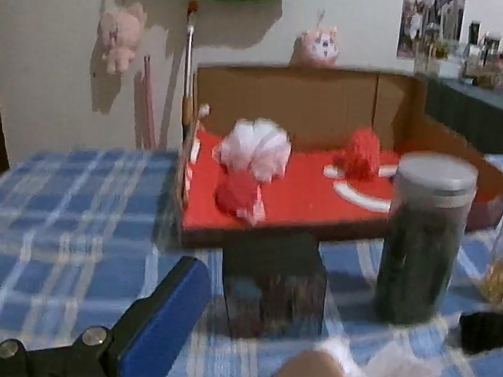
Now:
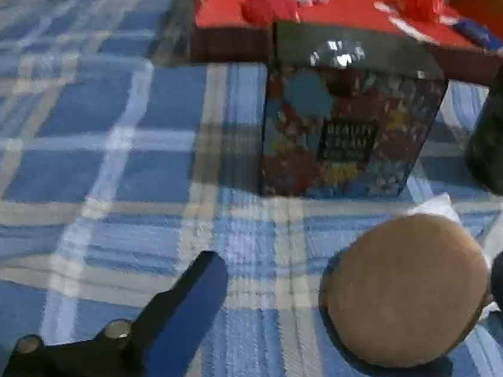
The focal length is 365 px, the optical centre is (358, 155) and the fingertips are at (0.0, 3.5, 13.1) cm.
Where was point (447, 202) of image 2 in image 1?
[339, 340]
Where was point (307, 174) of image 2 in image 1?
[257, 327]
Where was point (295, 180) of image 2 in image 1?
[250, 330]
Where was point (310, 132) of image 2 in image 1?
[252, 307]
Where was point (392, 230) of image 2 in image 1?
[299, 360]
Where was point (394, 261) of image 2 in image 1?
out of view
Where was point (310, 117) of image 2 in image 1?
[250, 299]
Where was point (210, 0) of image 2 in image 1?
[190, 198]
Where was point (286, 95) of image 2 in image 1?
[234, 289]
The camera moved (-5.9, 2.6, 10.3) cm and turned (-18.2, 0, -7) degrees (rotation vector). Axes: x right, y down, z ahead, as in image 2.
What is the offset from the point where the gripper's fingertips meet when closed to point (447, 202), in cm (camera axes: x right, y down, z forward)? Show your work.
In image 1: (339, 340)
Lens distortion: large, but it mostly cancels out here
With the camera's turn undone = (339, 340) rotated by (18.2, 0, 7) degrees = (327, 208)
Disparity in x = 327 - 447 = -120 px
Pixels from centre = 327 - 358 = -31 px
Depth = (focal length * move right - pixels from centre * move ahead) / disparity = (365 * (-5.9) - (-31) * 10.3) / (-120) = (-2153.5 - (-319.3)) / (-120) = -1834.2 / (-120) = 15.3 cm
Right of the camera = (x - centre x) * depth / focal length = (447 - 358) * 15.3 / 365 = 3.7 cm
Down from the camera = (y - centre y) * depth / focal length = (202 - 155) * 15.3 / 365 = 2.0 cm
From the fingertips = (right, down, depth) - fingertips = (3.7, 2.0, 15.3) - (0.0, 3.5, 13.1) = (3.7, -1.5, 2.2) cm
If I closed now, would that point be between the fingertips? no
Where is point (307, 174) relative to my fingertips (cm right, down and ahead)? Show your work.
In image 1: (257, 327)
Lens distortion: too large to triangulate
Depth by eye: about 15.1 cm
Right of the camera = (x - centre x) * depth / focal length = (307 - 358) * 15.1 / 365 = -2.1 cm
Down from the camera = (y - centre y) * depth / focal length = (174 - 155) * 15.1 / 365 = 0.8 cm
From the fingertips = (right, down, depth) - fingertips = (-2.1, 0.8, 15.1) - (0.0, 3.5, 13.1) = (-2.1, -2.7, 2.0) cm
If I closed now, would that point be between the fingertips? no
